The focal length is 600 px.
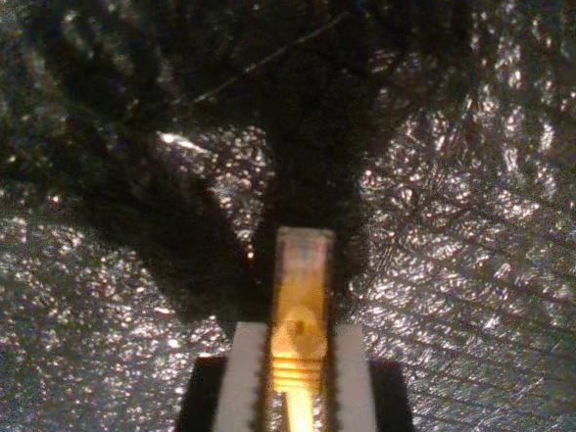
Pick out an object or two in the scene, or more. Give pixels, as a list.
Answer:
- cable (299, 310)

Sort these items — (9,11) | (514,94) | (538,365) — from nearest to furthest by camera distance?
1. (9,11)
2. (514,94)
3. (538,365)

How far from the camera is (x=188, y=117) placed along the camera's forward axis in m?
0.10

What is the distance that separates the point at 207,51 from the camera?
99 mm

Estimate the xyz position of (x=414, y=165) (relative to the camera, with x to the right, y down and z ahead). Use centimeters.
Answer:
(2.6, -1.0, 12.1)

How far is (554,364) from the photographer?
0.18 metres

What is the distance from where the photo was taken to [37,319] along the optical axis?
0.13 meters

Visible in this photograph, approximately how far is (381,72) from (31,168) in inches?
2.52

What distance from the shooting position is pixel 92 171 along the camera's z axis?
0.357 ft

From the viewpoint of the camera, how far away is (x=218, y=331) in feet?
0.47

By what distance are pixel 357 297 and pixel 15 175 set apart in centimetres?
7.9

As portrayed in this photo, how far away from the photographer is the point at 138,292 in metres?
0.13

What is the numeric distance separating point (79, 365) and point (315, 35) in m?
0.09

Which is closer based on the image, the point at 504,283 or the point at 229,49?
the point at 229,49

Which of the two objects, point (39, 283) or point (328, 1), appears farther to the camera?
point (39, 283)

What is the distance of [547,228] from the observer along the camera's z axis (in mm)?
140

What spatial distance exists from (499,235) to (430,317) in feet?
0.10

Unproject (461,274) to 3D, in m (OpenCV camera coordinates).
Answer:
(0.043, 0.014, 0.145)
